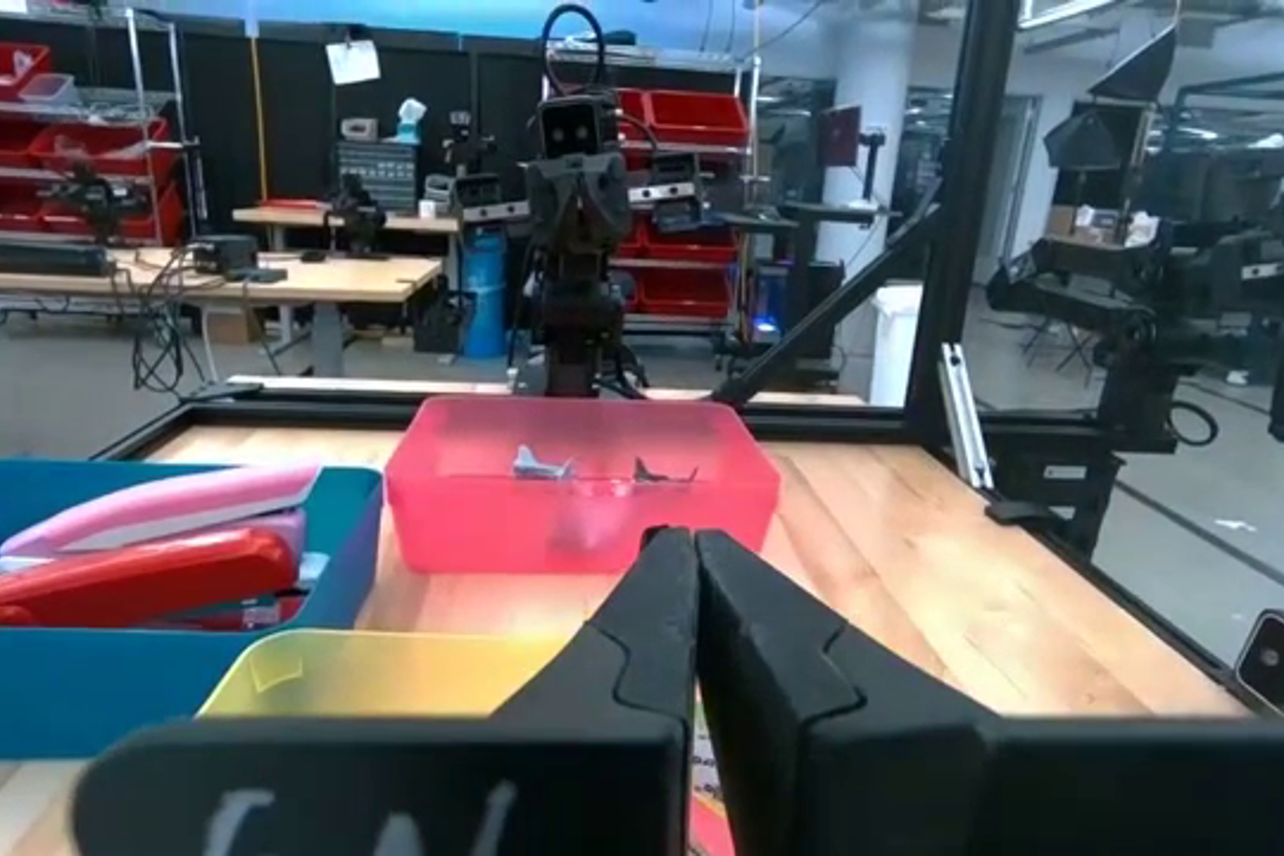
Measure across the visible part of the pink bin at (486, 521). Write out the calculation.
Real size ≈ 24.4 cm
Edges: (386, 483), (778, 483)
Size in the image = 778 - 386 = 392 px
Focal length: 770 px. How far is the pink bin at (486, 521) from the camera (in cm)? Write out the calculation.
Depth = focal length × real size / size in the image = 770 × 24.4 / 392 = 47.9 cm
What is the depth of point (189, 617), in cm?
38.3
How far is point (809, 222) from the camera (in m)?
3.939
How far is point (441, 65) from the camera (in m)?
4.400
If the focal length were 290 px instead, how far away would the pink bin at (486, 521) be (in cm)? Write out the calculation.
Depth = focal length × real size / size in the image = 290 × 24.4 / 392 = 18.1 cm
